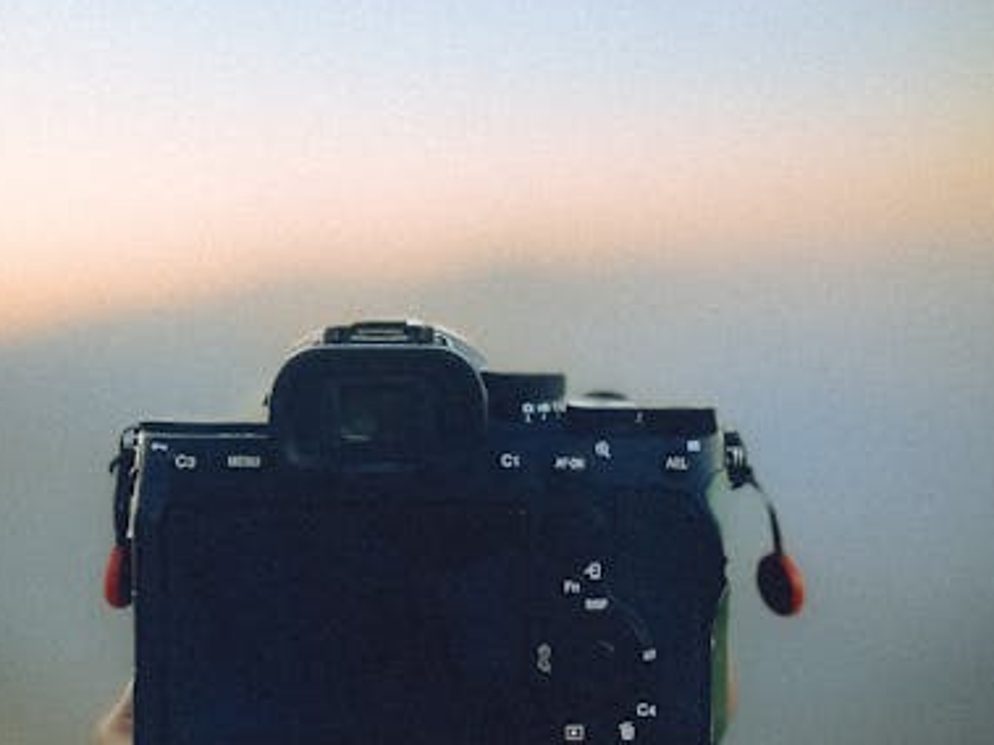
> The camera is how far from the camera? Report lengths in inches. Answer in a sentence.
It's 21.2 inches away.
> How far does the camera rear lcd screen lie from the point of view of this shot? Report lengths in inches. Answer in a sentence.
The camera rear lcd screen sits about 21.3 inches away.
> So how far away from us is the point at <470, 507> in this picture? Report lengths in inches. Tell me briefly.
Approximately 21.1 inches.
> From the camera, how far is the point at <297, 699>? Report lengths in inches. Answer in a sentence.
The point at <297, 699> sits about 21.3 inches away.
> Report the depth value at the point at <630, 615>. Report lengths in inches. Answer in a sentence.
The depth is 21.5 inches.
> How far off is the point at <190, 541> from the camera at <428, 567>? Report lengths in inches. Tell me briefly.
Just about 2.0 inches.
